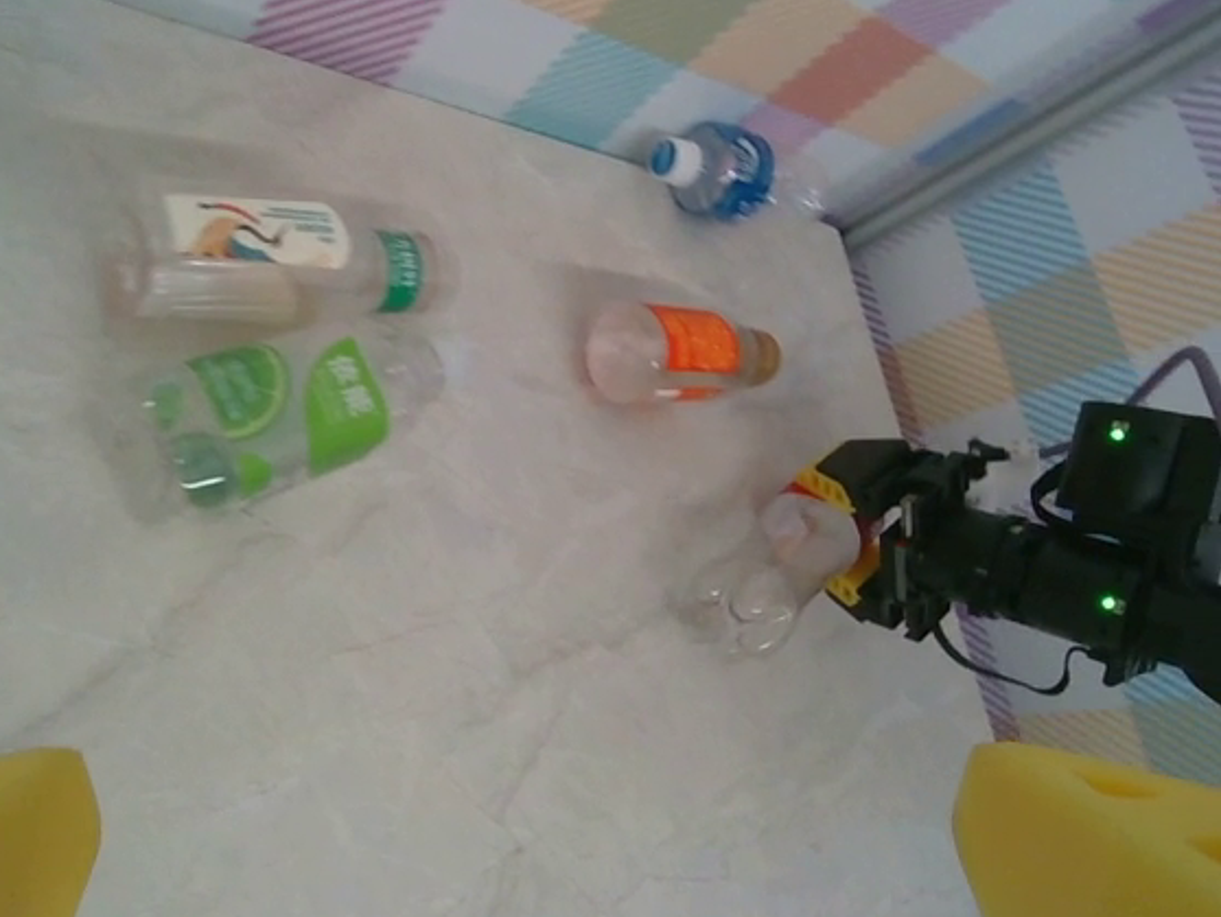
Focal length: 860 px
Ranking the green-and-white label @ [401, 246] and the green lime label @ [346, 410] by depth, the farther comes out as the green-and-white label.
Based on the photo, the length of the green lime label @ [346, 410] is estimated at 5.0 centimetres.
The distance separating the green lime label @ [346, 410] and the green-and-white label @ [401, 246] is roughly 9.9 centimetres.
